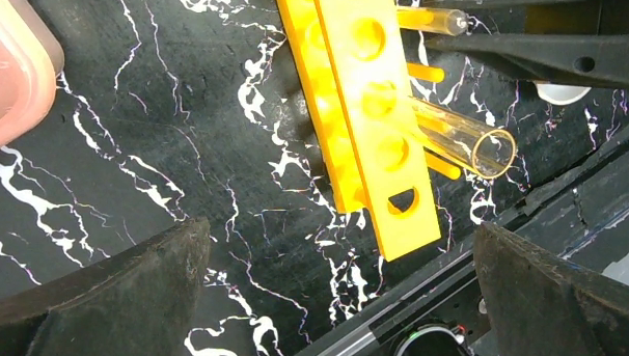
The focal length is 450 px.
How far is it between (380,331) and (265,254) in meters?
0.139

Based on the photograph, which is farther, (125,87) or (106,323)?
(125,87)

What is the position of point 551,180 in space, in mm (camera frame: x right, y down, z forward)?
(223, 2, 406)

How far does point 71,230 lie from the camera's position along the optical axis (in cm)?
30.7

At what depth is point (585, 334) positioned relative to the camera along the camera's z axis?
0.257ft

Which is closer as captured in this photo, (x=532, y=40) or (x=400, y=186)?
(x=532, y=40)

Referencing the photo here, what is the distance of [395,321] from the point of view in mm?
408

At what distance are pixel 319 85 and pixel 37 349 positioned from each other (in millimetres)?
218

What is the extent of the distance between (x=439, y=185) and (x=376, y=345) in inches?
6.30

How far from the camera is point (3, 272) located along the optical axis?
30.4 centimetres

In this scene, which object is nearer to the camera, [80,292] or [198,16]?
[80,292]

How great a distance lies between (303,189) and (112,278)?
0.250 meters

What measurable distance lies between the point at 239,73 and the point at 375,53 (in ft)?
0.356

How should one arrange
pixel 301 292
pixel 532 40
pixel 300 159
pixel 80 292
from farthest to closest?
pixel 301 292 > pixel 300 159 > pixel 532 40 > pixel 80 292

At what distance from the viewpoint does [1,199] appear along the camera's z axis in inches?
11.42

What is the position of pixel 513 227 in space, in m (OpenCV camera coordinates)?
(0.191, 0.048, 0.418)

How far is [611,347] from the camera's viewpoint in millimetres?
70

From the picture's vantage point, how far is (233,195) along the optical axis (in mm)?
329

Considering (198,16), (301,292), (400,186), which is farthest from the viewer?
(301,292)

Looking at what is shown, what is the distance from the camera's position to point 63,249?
30.9cm

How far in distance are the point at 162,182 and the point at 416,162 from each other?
17.2 centimetres

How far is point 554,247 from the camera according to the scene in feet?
1.437

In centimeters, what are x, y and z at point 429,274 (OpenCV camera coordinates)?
(10.5, 8.8, 40.2)
